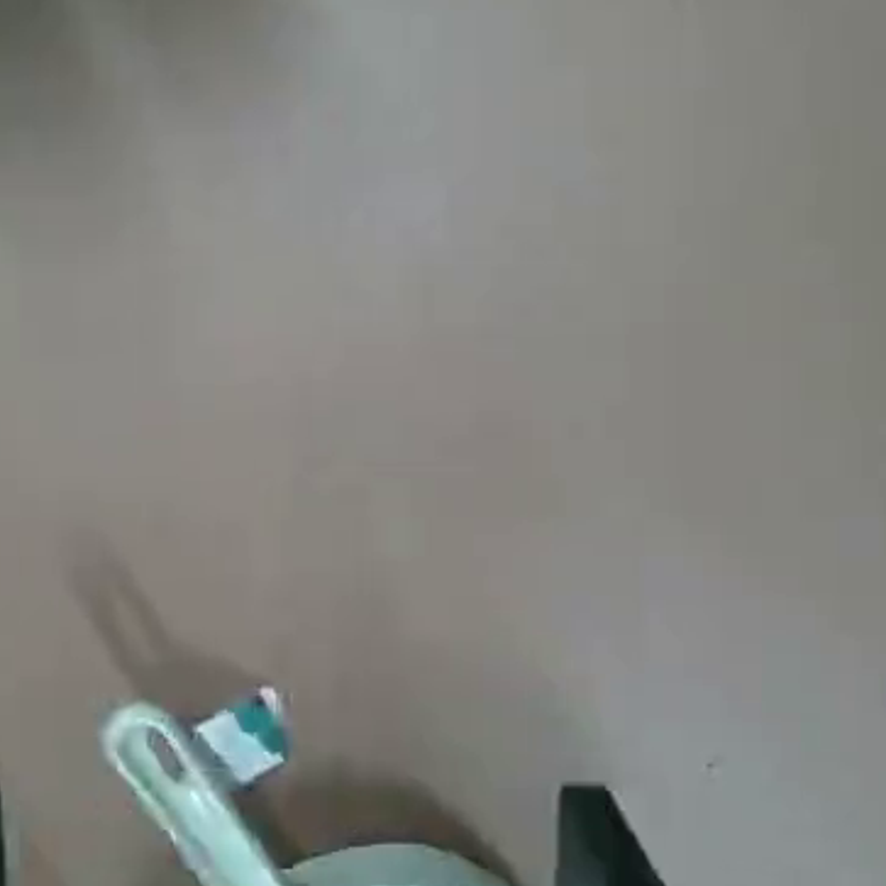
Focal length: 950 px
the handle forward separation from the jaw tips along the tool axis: 27.5 centimeters
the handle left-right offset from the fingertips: left: 8.4 centimeters
